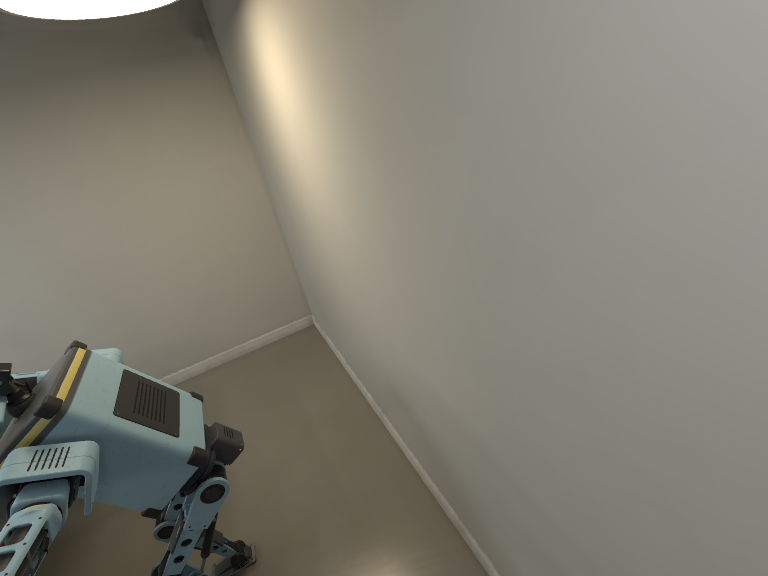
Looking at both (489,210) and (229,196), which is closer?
(489,210)

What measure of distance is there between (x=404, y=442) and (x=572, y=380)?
1537mm

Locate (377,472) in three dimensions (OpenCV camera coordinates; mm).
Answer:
(-35, 983, 1994)

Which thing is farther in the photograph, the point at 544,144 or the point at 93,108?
the point at 93,108

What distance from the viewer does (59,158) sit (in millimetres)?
2278

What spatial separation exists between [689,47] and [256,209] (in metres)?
2.878

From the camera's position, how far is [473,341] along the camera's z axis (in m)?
0.896

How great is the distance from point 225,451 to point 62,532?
163.0 centimetres

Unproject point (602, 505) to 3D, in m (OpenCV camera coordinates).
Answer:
(0.406, 0.405, 0.696)

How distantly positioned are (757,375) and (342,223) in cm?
127.3

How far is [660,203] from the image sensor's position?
1.327 feet

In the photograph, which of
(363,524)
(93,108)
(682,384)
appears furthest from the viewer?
(93,108)

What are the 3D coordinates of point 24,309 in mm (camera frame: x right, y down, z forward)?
(-2359, 141, 2456)

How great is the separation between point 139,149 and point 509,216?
2.675 meters

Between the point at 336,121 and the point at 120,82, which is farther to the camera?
the point at 120,82

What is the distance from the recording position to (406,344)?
1.351 m

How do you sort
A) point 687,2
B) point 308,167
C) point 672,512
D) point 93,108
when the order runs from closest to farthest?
point 687,2 → point 672,512 → point 308,167 → point 93,108

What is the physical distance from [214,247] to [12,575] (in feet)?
7.917

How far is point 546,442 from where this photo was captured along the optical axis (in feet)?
2.568

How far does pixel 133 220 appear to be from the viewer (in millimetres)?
2557

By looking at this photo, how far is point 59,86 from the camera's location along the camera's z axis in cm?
217.0

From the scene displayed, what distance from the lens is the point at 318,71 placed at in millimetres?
1106

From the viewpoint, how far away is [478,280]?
77.6 centimetres
